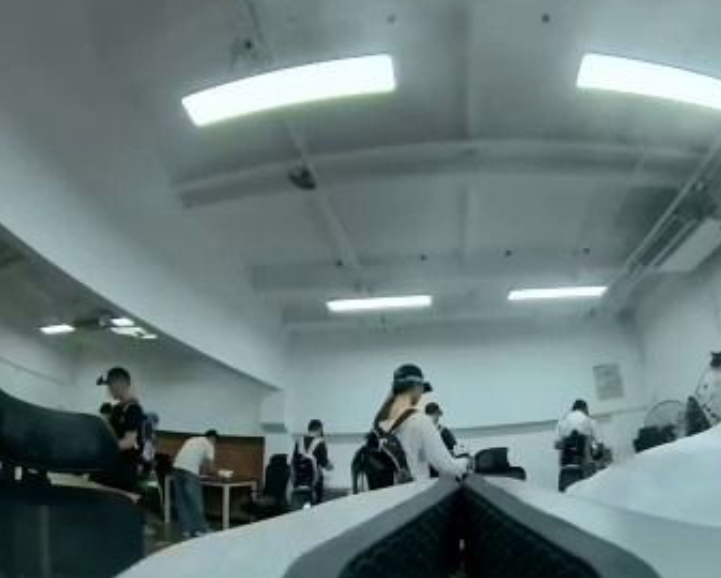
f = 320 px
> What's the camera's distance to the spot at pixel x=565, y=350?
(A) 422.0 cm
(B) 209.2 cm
A
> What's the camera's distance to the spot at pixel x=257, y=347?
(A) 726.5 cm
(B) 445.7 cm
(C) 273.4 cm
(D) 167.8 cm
B
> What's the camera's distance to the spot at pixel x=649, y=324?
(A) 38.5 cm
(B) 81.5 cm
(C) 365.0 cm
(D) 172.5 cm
C
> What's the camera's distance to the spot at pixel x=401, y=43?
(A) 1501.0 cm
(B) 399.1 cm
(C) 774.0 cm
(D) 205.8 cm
D
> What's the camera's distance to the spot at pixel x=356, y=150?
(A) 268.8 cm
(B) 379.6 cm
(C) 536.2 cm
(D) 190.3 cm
A
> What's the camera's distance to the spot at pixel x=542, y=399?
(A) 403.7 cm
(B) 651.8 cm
A
